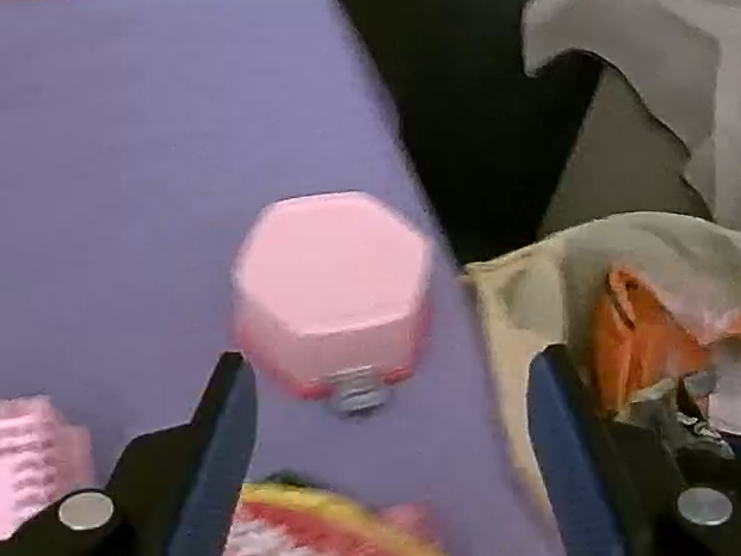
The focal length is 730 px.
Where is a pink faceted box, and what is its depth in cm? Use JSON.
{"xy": [332, 276], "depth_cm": 23.1}
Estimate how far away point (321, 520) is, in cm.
17.9
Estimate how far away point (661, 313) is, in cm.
33.7
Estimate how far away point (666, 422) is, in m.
0.304
